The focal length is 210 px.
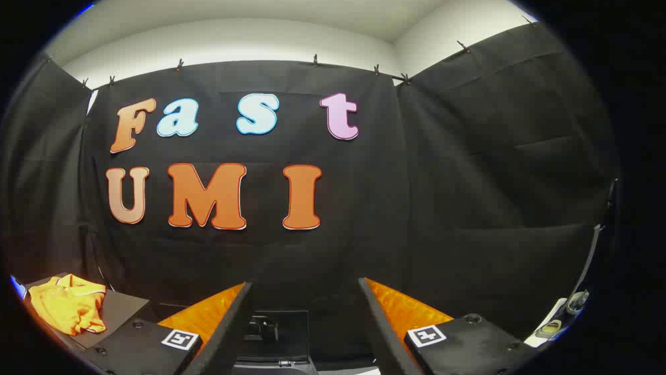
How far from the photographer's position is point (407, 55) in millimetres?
1392

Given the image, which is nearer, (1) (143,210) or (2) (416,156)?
(1) (143,210)

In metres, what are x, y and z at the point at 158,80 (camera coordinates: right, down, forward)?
(-1.006, -0.756, 0.790)

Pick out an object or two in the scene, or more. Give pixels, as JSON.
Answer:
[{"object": "crumpled yellow-orange garment", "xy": [70, 304]}, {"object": "cable", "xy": [589, 257]}]

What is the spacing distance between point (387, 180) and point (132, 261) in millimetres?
1496

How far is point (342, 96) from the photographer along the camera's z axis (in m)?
1.10

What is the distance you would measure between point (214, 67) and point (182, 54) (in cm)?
35.8

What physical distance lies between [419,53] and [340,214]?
1.55 metres

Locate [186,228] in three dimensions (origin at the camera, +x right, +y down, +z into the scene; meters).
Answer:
(-0.660, 0.213, 0.795)

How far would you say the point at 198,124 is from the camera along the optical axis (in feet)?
2.81

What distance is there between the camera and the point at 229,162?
0.89 m

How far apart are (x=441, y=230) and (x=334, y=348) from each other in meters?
0.99

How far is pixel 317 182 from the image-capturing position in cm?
99.7

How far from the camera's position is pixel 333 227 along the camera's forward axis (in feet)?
3.26

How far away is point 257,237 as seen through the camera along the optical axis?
2.916 ft

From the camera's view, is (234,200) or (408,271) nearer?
(234,200)

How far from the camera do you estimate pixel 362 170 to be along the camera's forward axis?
107.1 cm
